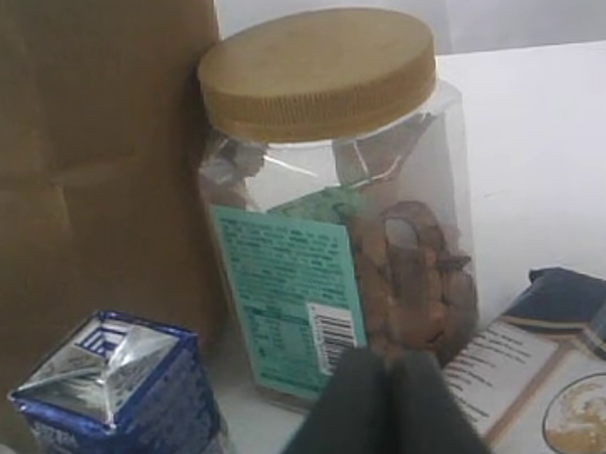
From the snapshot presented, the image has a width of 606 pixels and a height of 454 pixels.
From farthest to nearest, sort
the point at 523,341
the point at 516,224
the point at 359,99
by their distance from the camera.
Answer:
the point at 516,224 > the point at 523,341 > the point at 359,99

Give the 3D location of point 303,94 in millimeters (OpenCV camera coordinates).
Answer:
(0, -49, 300)

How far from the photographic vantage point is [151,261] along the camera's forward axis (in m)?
0.38

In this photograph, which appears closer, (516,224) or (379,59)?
(379,59)

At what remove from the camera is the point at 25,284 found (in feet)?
1.20

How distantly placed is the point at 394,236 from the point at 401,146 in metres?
0.04

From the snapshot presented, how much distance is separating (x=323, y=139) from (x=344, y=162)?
0.58 inches

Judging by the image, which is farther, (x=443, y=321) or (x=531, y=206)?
(x=531, y=206)

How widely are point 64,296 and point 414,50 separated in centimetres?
18.3

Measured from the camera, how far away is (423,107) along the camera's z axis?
1.066ft

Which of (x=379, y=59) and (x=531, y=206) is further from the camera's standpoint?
(x=531, y=206)

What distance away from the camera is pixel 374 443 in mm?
93

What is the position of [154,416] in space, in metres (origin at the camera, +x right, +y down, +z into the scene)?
(-0.047, 0.060, 0.274)

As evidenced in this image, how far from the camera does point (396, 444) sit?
9.6 cm

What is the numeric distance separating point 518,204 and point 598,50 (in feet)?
0.86

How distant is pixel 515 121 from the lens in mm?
615

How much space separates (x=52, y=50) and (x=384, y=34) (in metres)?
0.13

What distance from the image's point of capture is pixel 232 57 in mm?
343

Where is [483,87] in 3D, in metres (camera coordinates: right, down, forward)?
(0.152, -0.118, 0.679)

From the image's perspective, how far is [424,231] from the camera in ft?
1.16

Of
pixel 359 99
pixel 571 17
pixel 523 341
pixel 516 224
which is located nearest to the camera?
pixel 359 99

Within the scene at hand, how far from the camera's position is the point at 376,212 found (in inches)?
12.90

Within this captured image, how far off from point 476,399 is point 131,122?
18.5cm
